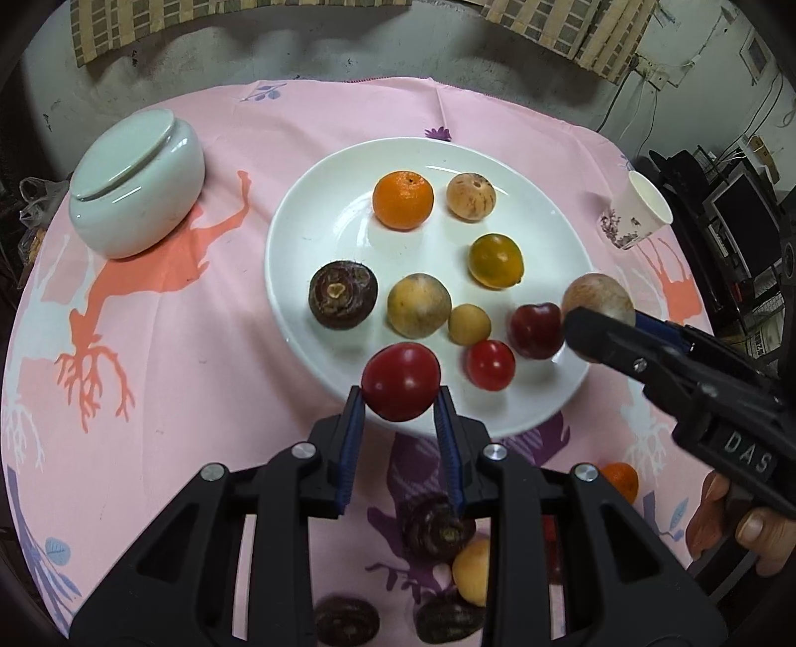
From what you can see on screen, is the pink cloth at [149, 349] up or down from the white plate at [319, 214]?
down
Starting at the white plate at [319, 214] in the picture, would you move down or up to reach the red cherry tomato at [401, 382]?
down
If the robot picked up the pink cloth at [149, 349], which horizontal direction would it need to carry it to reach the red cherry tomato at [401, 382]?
right
